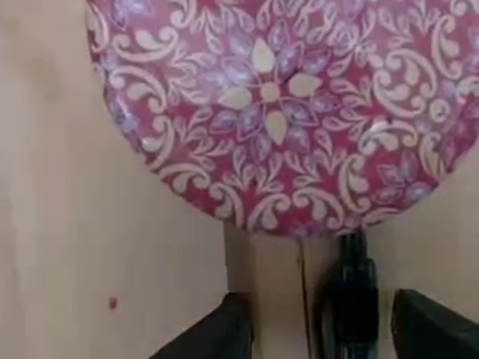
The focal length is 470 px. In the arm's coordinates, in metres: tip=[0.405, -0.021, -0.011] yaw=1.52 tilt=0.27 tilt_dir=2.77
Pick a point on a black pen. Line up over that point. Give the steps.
Black pen: pixel (350, 333)
Going straight down, the gripper lands at: (322, 307)
Offset right in the picture ~ 0.005 m
Offset up in the picture ~ -0.004 m
Picture right, in the arm's axes = (cos(yaw), sin(yaw)) = (cos(1.52), sin(1.52)) = (0.051, 0.999)
Picture up, in the arm's axes = (-sin(yaw), cos(yaw)) = (-0.999, 0.051)
Move = offset right * picture right + offset up * picture up = 0.005 * (0.051, 0.999) + (-0.004) * (-0.999, 0.051) = (0.004, 0.005) m
Target = tip + move = (0.405, -0.021) + (0.004, 0.005) = (0.409, -0.016) m
Distance to move = sqrt(0.004**2 + 0.005**2) = 0.006 m
Already lined up (within 0.02 m)? 0.006 < 0.02, so yes
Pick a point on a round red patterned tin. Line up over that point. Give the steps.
Round red patterned tin: pixel (297, 81)
Going straight down, the gripper lands at: (322, 307)
Offset right in the picture ~ -0.012 m
Offset up in the picture ~ 0.042 m
Picture right, in the arm's axes = (cos(yaw), sin(yaw)) = (cos(1.52), sin(1.52)) = (0.051, 0.999)
Picture up, in the arm's axes = (-sin(yaw), cos(yaw)) = (-0.999, 0.051)
Move = offset right * picture right + offset up * picture up = -0.012 * (0.051, 0.999) + 0.042 * (-0.999, 0.051) = (-0.043, -0.010) m
Target = tip + move = (0.405, -0.021) + (-0.043, -0.010) = (0.362, -0.031) m
Distance to move = sqrt((-0.043)**2 + (-0.010)**2) = 0.044 m
Already lined up (within 0.02 m)? 0.044 >= 0.02, so no
